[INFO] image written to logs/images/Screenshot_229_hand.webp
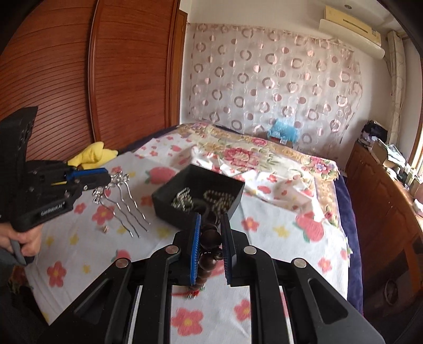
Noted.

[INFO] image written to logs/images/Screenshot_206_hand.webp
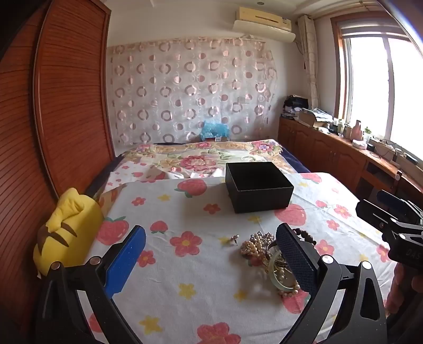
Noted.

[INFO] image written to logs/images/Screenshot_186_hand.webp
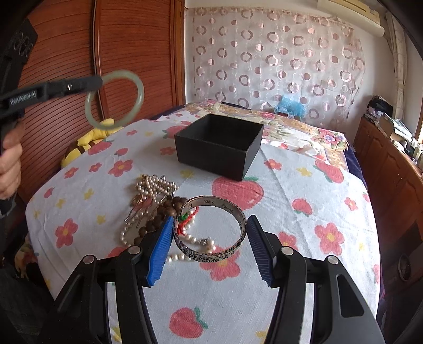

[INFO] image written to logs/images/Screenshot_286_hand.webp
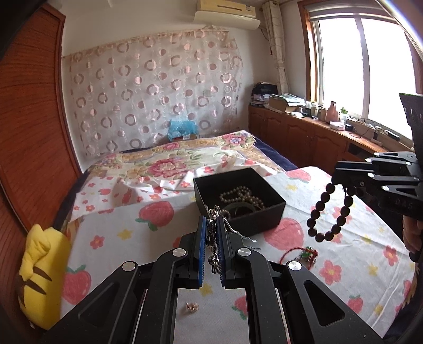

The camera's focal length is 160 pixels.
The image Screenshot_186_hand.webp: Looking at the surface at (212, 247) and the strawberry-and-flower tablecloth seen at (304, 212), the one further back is the strawberry-and-flower tablecloth seen at (304, 212).
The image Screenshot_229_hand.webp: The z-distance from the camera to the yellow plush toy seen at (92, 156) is 0.56 metres.
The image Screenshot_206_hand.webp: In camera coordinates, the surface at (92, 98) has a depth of 0.80 metres.
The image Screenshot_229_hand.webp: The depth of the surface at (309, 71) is 1.32 metres.
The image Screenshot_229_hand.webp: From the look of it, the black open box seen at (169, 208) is 0.26 metres from the camera.
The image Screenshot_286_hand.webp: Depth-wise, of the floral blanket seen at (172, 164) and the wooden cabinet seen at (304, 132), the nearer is the floral blanket.
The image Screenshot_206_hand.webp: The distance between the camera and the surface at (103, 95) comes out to 0.93 metres.
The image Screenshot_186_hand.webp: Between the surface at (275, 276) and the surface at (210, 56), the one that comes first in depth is the surface at (275, 276).
